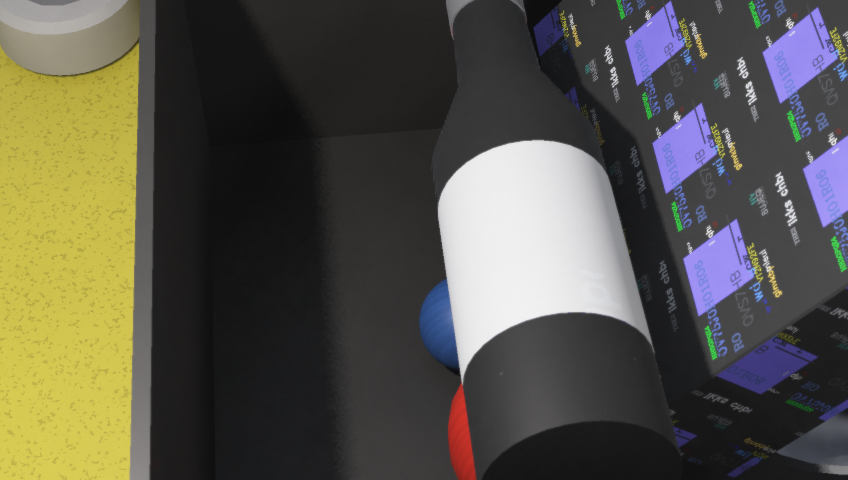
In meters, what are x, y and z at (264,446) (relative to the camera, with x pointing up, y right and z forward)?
(-0.082, -0.064, 0.601)

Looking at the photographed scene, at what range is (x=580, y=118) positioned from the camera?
51.7 centimetres

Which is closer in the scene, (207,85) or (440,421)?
(440,421)

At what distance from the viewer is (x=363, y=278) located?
0.65m

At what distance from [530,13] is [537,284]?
0.754 feet

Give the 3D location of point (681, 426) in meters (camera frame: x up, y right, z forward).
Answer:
(-0.062, 0.086, 0.504)

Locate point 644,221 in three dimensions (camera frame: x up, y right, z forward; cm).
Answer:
(0.7, 7.8, 53.4)

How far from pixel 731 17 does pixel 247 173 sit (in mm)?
250

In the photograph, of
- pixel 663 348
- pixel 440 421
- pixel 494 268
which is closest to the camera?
pixel 494 268

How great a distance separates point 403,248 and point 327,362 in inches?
2.65

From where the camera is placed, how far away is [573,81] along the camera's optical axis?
1.956 ft

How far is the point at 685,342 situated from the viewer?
19.57 inches

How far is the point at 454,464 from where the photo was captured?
549 mm

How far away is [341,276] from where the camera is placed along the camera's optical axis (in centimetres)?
65.3

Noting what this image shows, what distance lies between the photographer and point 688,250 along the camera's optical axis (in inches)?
20.11

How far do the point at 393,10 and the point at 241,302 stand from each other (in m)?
0.14

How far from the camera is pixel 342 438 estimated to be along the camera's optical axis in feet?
1.98

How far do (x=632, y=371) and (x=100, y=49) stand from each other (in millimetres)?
381

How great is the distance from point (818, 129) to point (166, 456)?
8.97 inches

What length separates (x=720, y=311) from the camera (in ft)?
1.60

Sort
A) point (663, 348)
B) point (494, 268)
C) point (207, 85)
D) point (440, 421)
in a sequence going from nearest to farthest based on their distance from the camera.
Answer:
1. point (494, 268)
2. point (663, 348)
3. point (440, 421)
4. point (207, 85)

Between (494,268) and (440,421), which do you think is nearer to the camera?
(494,268)
